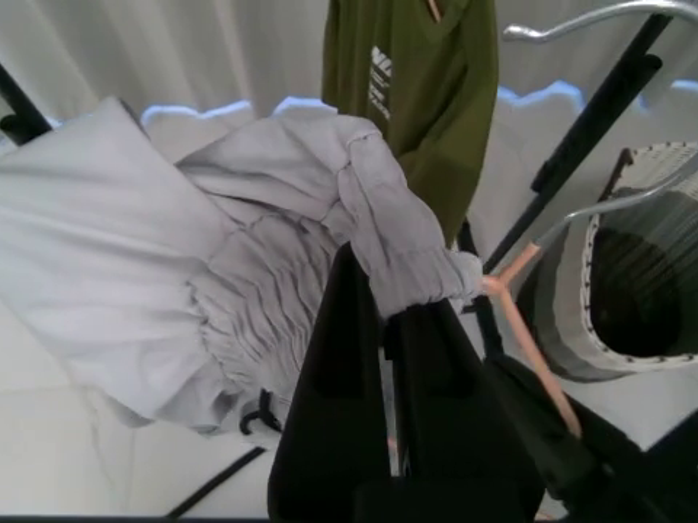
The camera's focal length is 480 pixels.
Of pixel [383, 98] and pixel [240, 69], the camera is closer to pixel [383, 98].
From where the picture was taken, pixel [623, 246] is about 1.20m away.
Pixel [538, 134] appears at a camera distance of 1.49m.
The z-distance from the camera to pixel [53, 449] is 1.07m.
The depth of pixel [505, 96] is 1.50m.
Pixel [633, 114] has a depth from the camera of 1.54m.
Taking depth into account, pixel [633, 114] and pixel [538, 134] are 0.34m apart.
